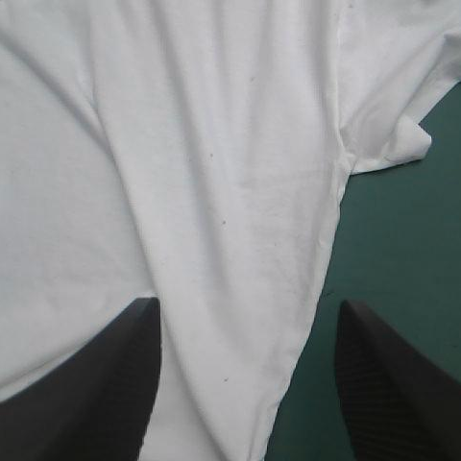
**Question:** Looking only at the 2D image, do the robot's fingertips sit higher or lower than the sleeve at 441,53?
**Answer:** lower

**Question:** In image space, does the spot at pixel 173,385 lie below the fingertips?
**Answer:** yes

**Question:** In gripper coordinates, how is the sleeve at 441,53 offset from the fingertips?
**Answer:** right by 15.1cm; up by 5.4cm; forward by 28.7cm

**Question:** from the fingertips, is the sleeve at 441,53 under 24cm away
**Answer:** no

